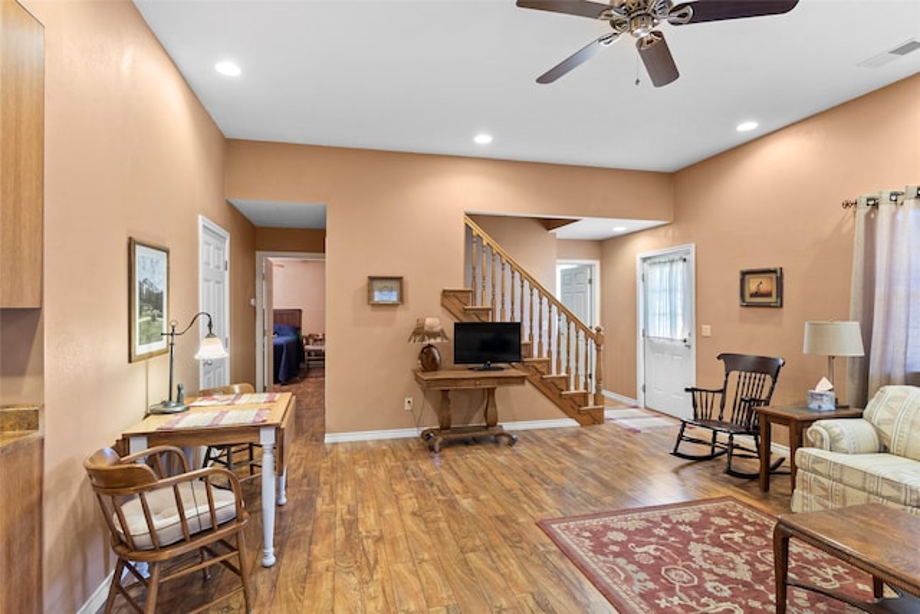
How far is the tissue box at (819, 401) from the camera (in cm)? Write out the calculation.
Edge pixels: (807, 401), (836, 401)
Actual size: about 20.9 cm
Size in pixels = 836 - 807 = 29 px
Focal length: about 450 px
Distance = focal length * actual size / size in pixels = 450 * 20.9 / 29 = 324.3 cm
